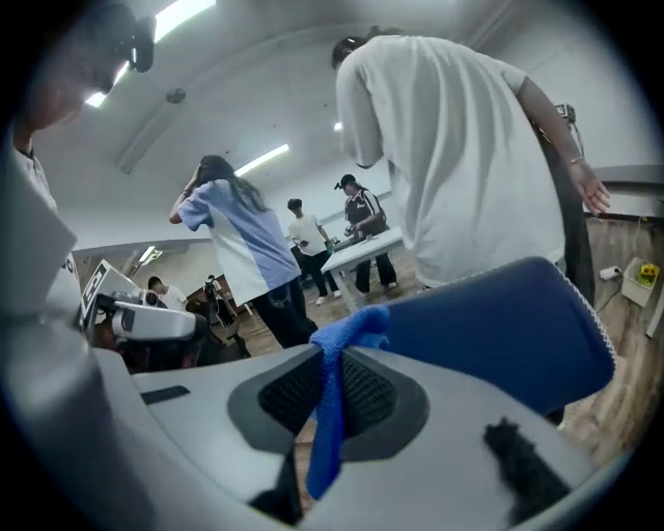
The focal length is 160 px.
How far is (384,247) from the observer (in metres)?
1.029

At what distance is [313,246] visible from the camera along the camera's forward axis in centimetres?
242.9

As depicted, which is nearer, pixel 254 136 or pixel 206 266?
pixel 254 136

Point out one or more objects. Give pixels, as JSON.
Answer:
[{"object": "cloth", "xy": [348, 337]}]

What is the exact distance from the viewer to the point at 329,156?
3.540 meters

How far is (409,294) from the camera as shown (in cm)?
166.4

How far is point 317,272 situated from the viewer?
2.572 meters

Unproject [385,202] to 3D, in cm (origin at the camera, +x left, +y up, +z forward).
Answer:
(-139.0, 178.8, 395.0)

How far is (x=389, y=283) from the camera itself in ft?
6.855

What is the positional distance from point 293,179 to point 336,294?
3.116m

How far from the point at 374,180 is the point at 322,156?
4.967ft

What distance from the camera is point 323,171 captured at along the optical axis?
3.648 meters

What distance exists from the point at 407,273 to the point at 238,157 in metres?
3.876

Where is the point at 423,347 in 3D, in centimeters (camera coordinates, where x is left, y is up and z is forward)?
(-10.6, -9.5, 15.9)

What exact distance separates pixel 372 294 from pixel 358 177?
3.224 m

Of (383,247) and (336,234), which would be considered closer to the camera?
(383,247)

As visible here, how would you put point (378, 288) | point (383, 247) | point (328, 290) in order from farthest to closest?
1. point (328, 290)
2. point (378, 288)
3. point (383, 247)

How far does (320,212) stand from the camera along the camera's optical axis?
3.916 meters
